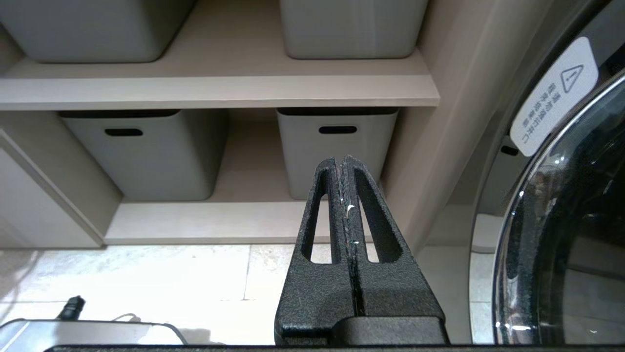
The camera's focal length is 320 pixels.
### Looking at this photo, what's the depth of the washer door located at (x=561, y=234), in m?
Looks like 0.282 m.

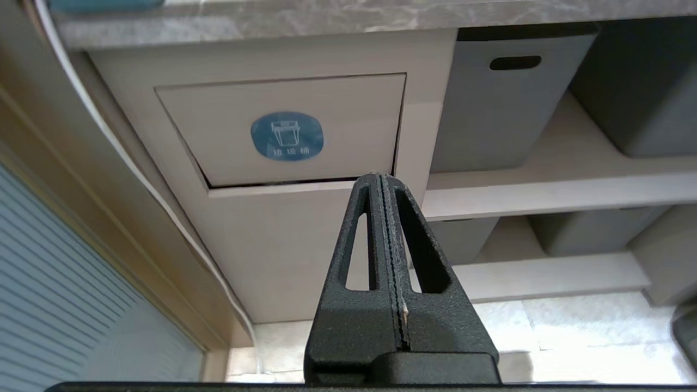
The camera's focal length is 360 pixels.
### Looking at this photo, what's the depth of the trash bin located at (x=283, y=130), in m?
Looks like 0.464 m.

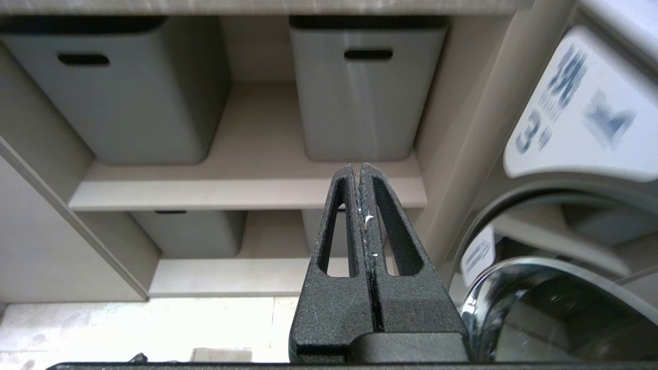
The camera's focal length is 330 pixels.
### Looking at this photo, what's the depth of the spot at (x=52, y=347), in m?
Looks like 0.869 m.

